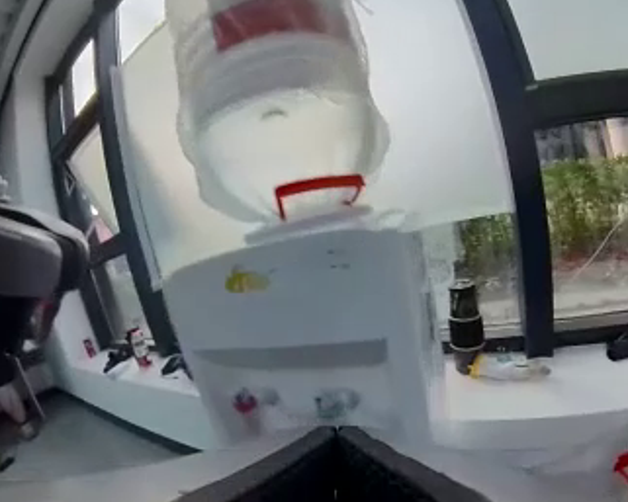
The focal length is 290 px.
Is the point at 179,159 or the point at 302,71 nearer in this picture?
the point at 302,71

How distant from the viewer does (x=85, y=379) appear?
157.2 cm

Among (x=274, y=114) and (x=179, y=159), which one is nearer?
(x=274, y=114)

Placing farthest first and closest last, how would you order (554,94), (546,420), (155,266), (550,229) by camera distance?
1. (155,266)
2. (550,229)
3. (554,94)
4. (546,420)

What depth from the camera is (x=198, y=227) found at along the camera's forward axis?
50.39 inches

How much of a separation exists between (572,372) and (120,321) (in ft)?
8.088

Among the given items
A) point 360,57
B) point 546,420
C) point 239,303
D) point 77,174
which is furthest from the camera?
point 77,174

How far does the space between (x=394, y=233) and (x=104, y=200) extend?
6.547ft

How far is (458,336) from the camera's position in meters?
0.682

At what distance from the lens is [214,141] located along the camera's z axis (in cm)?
35.6

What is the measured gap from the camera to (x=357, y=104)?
1.113 ft

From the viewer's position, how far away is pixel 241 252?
0.964 feet

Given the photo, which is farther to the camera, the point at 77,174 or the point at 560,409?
the point at 77,174

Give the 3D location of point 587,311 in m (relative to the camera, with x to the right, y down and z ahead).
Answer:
(0.803, 0.157, 0.655)

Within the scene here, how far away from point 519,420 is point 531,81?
2.640 ft

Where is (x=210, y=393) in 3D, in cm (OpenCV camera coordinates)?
(-14.5, 19.2, 36.7)

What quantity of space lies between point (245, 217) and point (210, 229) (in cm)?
92.2

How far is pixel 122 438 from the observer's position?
4.218 ft

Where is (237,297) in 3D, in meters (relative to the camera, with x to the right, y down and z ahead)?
(-0.080, 0.048, 0.303)

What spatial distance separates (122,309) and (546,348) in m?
2.313

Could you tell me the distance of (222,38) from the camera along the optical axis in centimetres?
30.8

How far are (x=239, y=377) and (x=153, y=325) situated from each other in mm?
1402

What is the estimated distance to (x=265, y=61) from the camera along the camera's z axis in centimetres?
30.5
